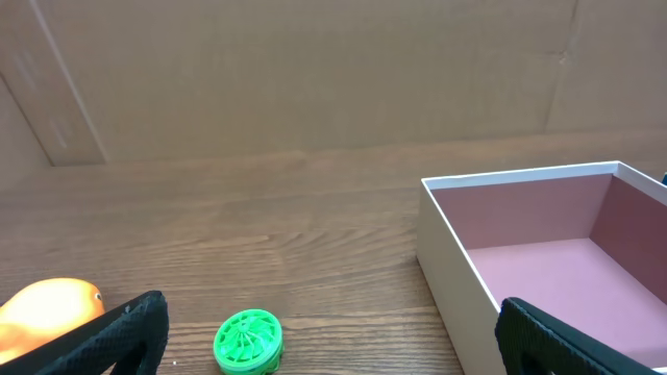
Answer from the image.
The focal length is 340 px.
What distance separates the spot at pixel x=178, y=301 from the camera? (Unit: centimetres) around 31.8 centimetres
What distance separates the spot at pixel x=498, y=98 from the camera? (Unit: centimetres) around 56.9 centimetres
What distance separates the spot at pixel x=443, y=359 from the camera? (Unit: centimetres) around 25.3 centimetres
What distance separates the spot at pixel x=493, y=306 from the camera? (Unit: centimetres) around 18.3 centimetres
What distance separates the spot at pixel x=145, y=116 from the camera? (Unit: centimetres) around 56.5 centimetres
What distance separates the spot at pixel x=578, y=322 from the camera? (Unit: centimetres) around 27.2 centimetres
